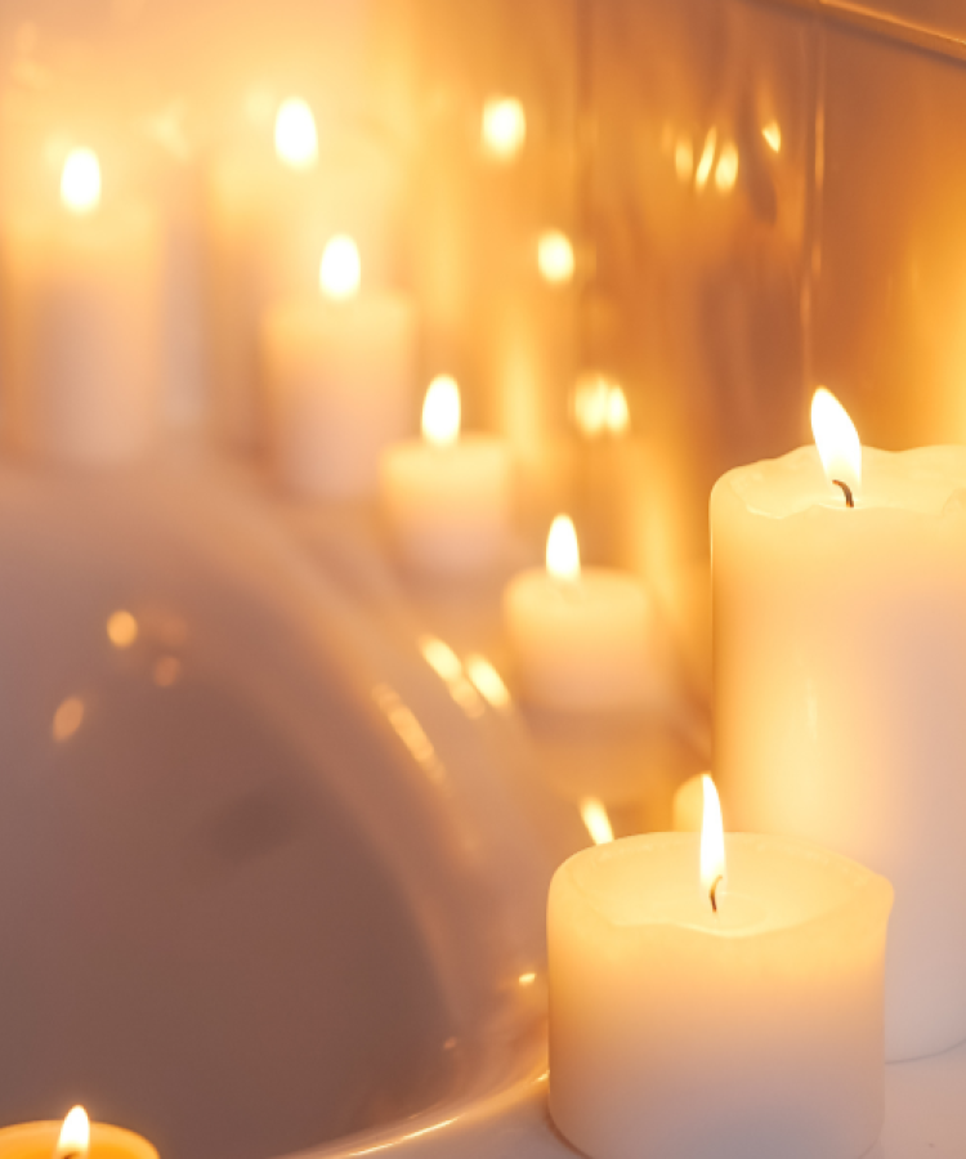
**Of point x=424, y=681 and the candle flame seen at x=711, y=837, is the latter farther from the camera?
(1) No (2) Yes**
1

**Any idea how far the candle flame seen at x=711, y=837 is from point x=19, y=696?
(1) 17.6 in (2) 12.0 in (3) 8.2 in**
2

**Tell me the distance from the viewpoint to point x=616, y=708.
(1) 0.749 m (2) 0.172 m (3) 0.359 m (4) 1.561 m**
1

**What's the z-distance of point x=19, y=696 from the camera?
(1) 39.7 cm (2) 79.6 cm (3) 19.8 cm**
2

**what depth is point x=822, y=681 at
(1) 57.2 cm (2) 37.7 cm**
1

